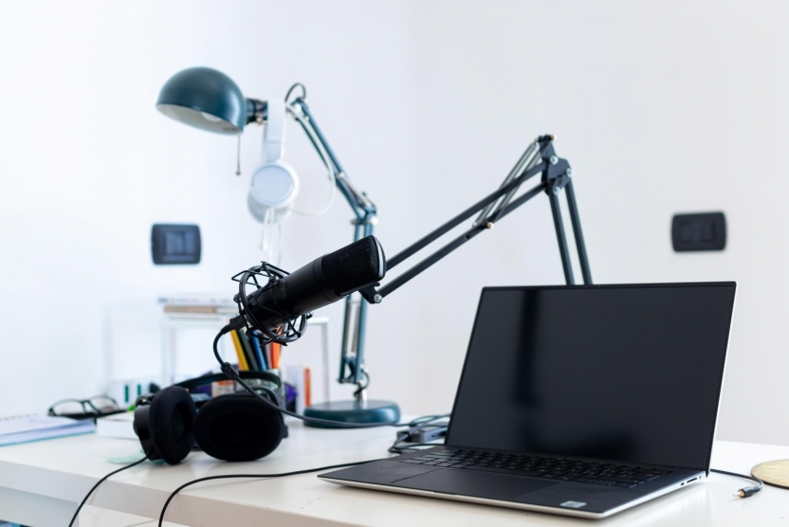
1. What's the range from the camera to pixel <603, 452>? Use m.
1.28 metres
2. How far is the condenser microphone at pixel <318, 283> located from the black over-ear headphones at pixel <211, 421>? Use m.
0.26 metres
3. In this picture, how far from the camera is the laptop? Use m.
1.33 metres
4. How far into the scene is the condenser microphone, counting from the camera? Use m.
1.27 metres
5. How far off is the laptop keyboard from whoever took this picture? Use m.
1.26 metres
6. Could you estimate how far the black over-ear headphones at pixel <211, 421> is from the camera? Use m.
1.42 metres
7. depth of pixel <735, 99>
Use m.
2.08 metres
8. Camera-to-pixel <68, 8> range? Use m.
1.89 metres
